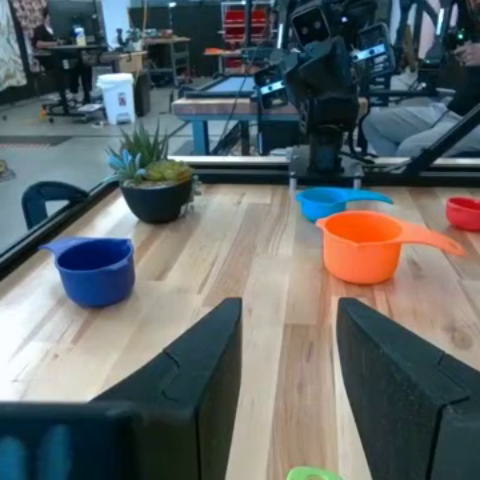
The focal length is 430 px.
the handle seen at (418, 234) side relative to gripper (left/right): right
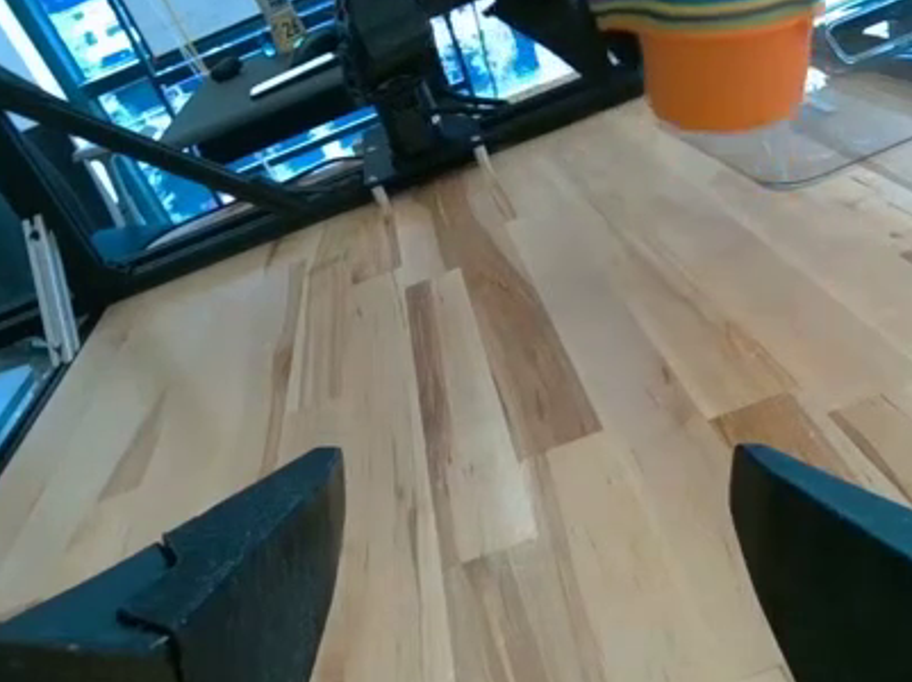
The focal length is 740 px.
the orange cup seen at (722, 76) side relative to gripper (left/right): right
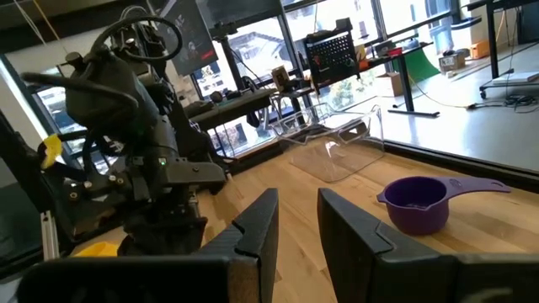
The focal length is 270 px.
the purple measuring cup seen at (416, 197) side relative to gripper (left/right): right
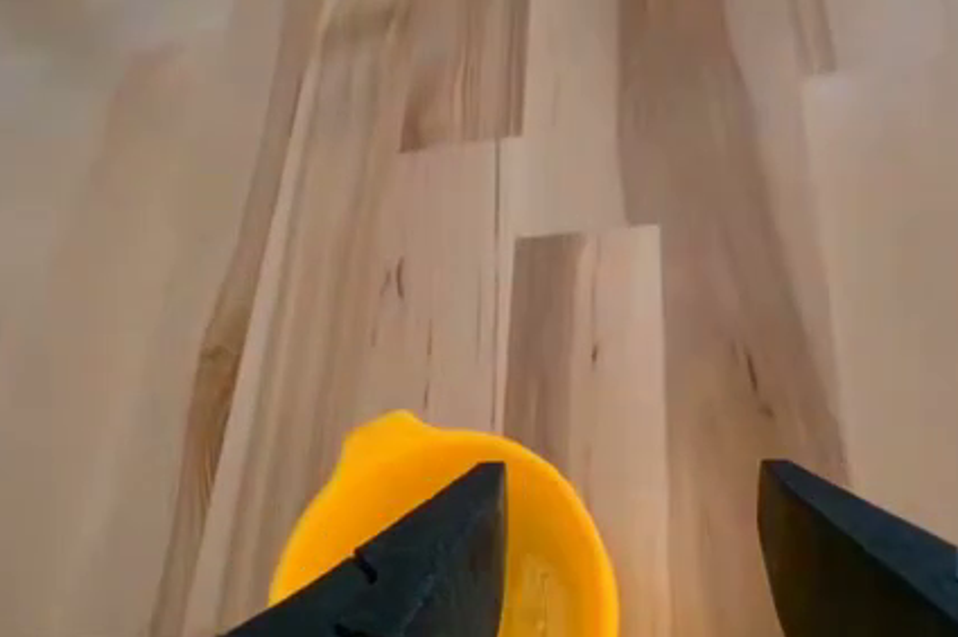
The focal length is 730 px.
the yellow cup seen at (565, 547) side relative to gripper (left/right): left
